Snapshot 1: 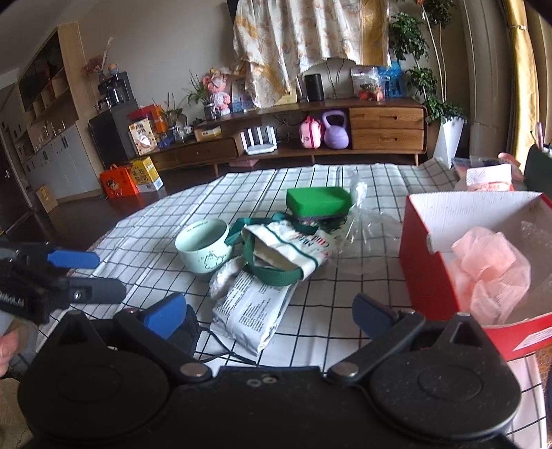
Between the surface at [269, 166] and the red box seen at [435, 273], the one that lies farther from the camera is the surface at [269, 166].
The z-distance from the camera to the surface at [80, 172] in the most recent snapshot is eight feet.
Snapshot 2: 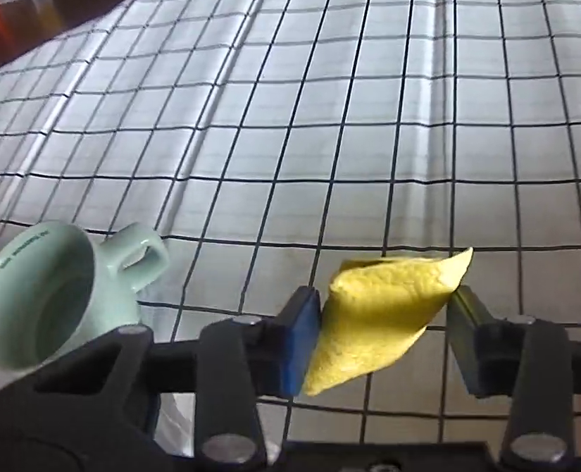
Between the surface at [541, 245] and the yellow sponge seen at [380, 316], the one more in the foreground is the yellow sponge seen at [380, 316].
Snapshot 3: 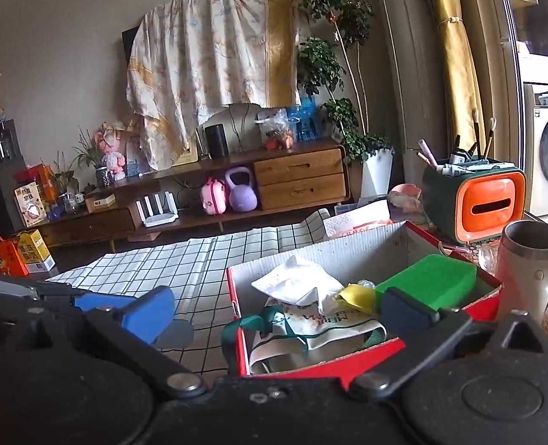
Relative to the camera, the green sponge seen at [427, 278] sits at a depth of one foot.
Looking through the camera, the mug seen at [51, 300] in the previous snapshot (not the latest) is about one foot away.
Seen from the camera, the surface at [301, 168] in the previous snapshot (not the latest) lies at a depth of one foot.
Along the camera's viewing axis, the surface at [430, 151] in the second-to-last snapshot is one foot out.
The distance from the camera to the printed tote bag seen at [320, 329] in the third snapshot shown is one foot.
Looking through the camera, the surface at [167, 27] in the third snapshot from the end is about five feet away.
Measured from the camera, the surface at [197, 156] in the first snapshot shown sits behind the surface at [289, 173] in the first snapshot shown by four feet.
